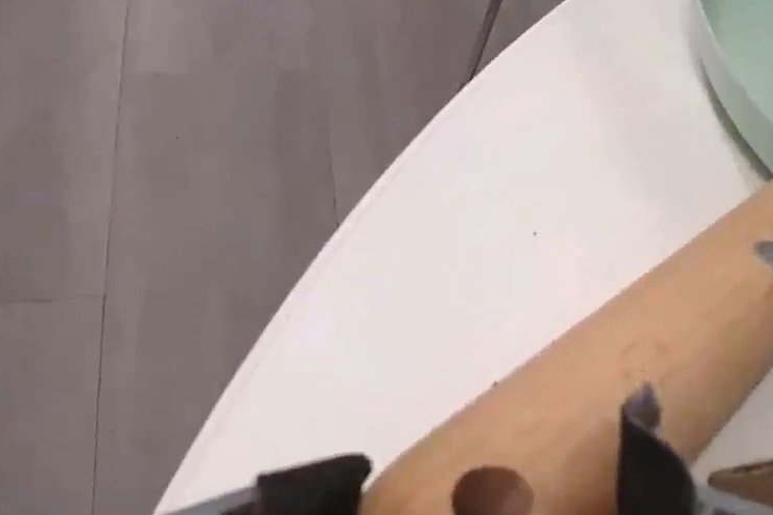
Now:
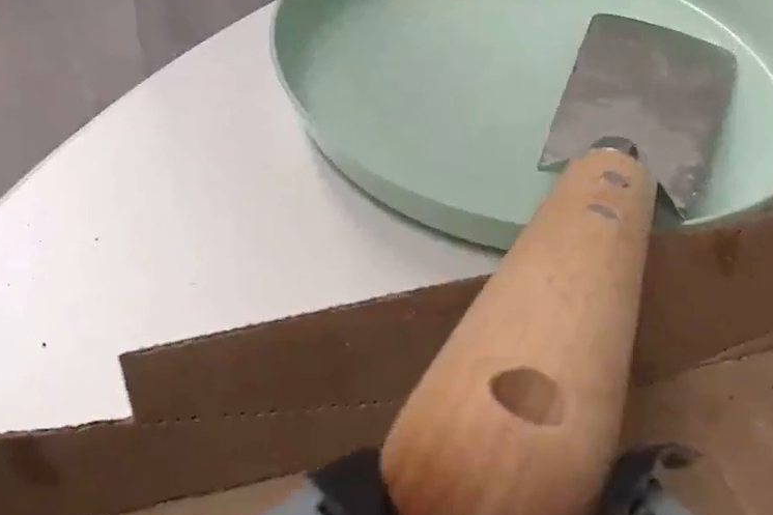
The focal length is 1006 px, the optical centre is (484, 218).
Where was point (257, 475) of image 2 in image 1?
out of view
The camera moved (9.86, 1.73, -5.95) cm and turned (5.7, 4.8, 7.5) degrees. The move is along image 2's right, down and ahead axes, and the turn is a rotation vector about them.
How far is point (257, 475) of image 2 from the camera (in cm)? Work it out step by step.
Match in image 1: out of view, so can't triangulate
Depth by eye ~ 21.8 cm
